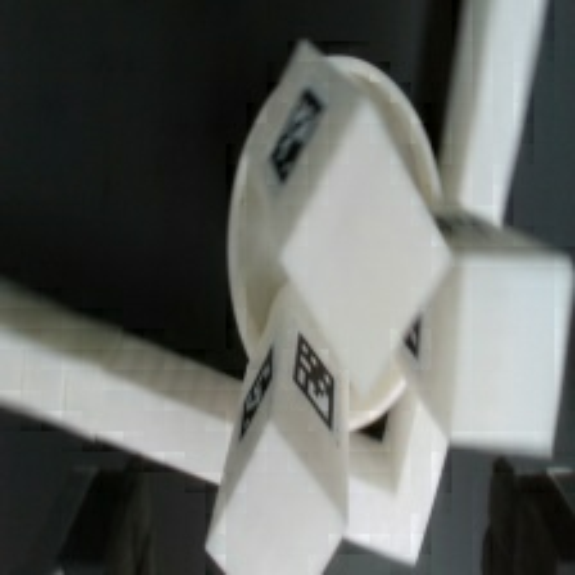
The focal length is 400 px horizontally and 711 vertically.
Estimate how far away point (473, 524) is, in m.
0.25
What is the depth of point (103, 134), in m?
0.21
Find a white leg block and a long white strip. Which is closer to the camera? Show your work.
White leg block: at (496, 332), depth ≈ 13.2 cm
Long white strip: at (499, 47), depth ≈ 17.7 cm
Comparison: 13.2 < 17.7
Closer: white leg block
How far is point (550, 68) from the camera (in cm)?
21.1
